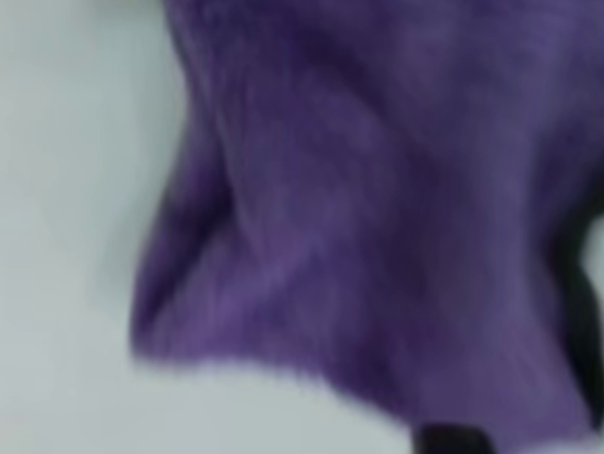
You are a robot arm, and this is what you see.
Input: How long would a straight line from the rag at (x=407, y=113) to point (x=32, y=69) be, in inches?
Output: Somewhere around 2.6 inches.
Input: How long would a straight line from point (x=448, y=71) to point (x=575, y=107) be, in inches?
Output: Somewhere around 1.0 inches.
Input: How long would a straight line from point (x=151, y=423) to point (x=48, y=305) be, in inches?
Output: Somewhere around 1.5 inches.
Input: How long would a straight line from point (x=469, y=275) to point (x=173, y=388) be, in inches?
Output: Somewhere around 2.8 inches.
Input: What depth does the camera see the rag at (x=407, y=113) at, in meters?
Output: I'd estimate 0.217 meters.
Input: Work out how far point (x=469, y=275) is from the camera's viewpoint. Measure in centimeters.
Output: 22.8 centimeters, roughly.
